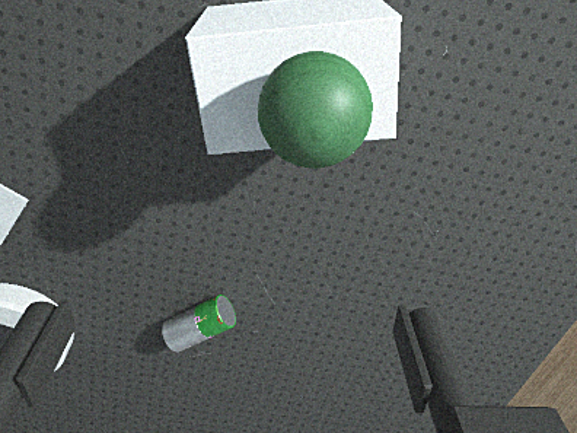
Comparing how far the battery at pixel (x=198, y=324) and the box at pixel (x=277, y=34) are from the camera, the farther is the battery.
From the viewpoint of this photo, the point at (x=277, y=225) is 31.4 centimetres away.
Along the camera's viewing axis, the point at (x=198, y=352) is 38.4 centimetres out.
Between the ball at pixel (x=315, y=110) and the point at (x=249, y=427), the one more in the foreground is the ball at pixel (x=315, y=110).
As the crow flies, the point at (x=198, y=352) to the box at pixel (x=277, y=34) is 28.6 centimetres.
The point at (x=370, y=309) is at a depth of 36.1 centimetres.
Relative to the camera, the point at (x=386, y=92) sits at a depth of 19.0 centimetres.
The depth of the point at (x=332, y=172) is 29.3 centimetres.
